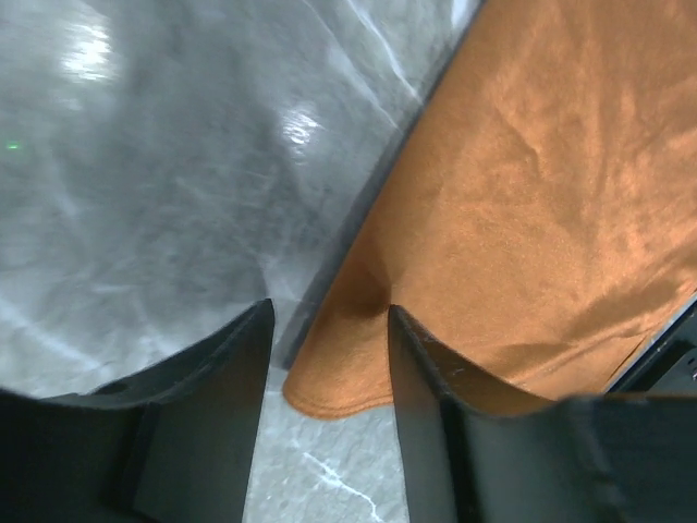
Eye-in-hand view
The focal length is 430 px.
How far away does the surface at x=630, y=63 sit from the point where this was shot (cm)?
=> 16.3 cm or so.
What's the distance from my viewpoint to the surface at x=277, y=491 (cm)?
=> Maybe 22.1 cm.
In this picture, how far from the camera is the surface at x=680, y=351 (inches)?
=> It's roughly 11.6 in from the lens.
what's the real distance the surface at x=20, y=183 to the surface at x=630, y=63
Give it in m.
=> About 0.211 m apart.
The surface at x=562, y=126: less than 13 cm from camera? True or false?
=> false
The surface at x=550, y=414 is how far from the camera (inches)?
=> Approximately 1.5 in.
